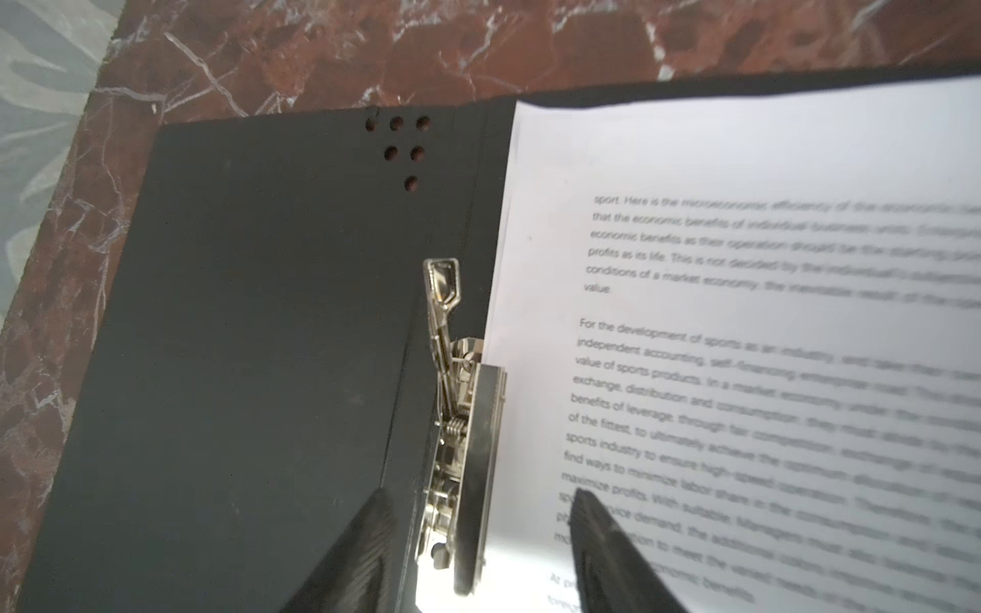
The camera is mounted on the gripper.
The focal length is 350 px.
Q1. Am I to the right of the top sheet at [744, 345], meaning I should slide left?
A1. nope

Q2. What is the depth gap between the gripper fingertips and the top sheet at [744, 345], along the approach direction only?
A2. 0.034 meters more.

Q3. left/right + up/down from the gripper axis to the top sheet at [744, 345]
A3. You'd move 0.090 meters to the right and 0.026 meters up.

